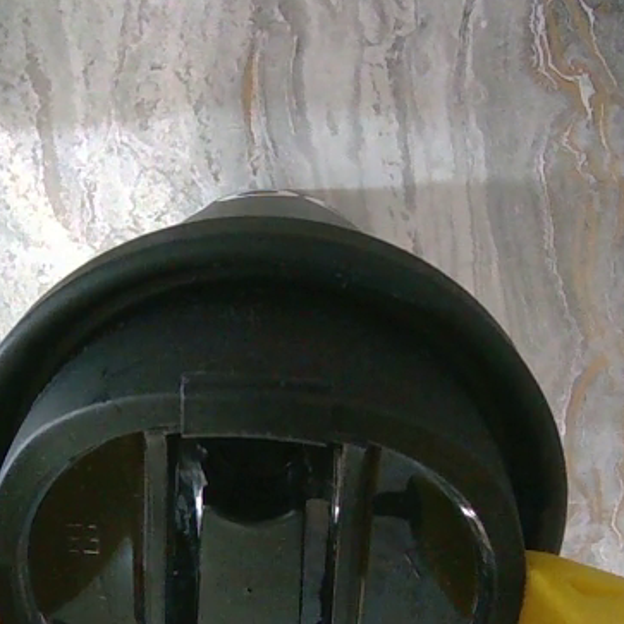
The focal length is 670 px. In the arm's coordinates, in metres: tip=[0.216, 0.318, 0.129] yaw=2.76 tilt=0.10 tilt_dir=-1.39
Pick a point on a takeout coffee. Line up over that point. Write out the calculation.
Takeout coffee: at (244, 494)
Spot straight below the gripper: (254, 593)
Offset right in the picture ~ -0.001 m
Offset up in the picture ~ 0.020 m
Picture right, in the arm's axes = (cos(yaw), sin(yaw)) = (cos(2.76), sin(2.76)) = (-0.928, 0.372)
Picture up, in the arm's axes = (-sin(yaw), cos(yaw)) = (-0.372, -0.928)
Move = offset right * picture right + offset up * picture up = -0.001 * (-0.928, 0.372) + 0.020 * (-0.372, -0.928) = (-0.007, -0.019) m
Goal = tip + move = (0.216, 0.318) + (-0.007, -0.019) = (0.209, 0.299) m
Distance to move = sqrt((-0.007)**2 + (-0.019)**2) = 0.02025 m
Lined up before moving (within 0.02 m)? 0.02025 >= 0.02, so no
